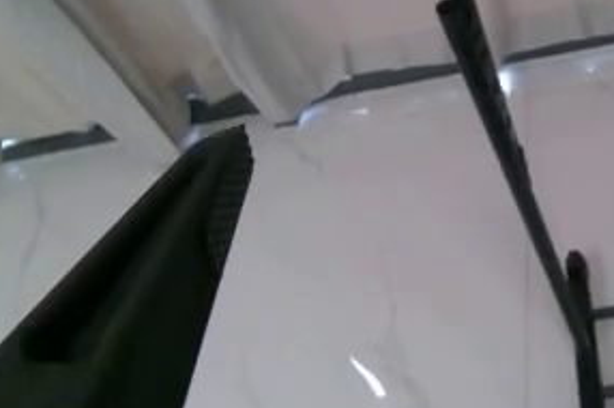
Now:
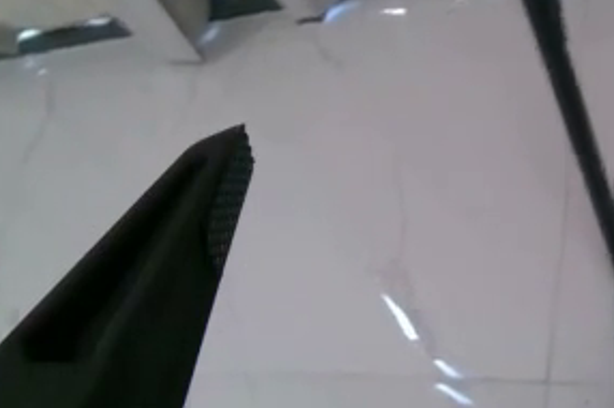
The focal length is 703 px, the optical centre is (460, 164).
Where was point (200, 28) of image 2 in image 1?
[184, 132]
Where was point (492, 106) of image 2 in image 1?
[457, 198]
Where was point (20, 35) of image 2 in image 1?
[2, 144]
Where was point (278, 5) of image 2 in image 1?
[254, 109]
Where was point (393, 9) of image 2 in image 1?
[359, 110]
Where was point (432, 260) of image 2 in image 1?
[421, 336]
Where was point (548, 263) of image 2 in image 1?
[517, 332]
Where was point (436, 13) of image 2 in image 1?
[399, 115]
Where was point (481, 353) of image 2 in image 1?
out of view
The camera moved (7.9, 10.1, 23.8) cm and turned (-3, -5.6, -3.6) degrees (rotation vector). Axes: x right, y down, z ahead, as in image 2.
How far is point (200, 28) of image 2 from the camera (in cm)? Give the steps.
In image 1: (184, 132)
Lens distortion: small
Without the rotation = (184, 132) rotated by (3, 5.6, 3.6) degrees = (263, 82)
Disparity in x = 263 - 200 = 63 px
Pixels from centre = 263 - 460 = -197 px
Depth = (focal length * move right - pixels from centre * move ahead) / disparity = (703 * 7.9 - (-197) * 23.8) / 63 = (5553.7 - (-4688.6)) / 63 = 10242.3 / 63 = 162.6 cm
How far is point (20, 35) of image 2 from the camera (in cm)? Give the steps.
In image 1: (2, 144)
Lens distortion: small
Without the rotation = (2, 144) rotated by (3, 5.6, 3.6) degrees = (96, 84)
Disparity in x = 96 - 20 = 76 px
Pixels from centre = 96 - 460 = -364 px
Depth = (focal length * move right - pixels from centre * move ahead) / disparity = (703 * 7.9 - (-364) * 23.8) / 76 = (5553.7 - (-8663.2)) / 76 = 14216.9 / 76 = 187.1 cm
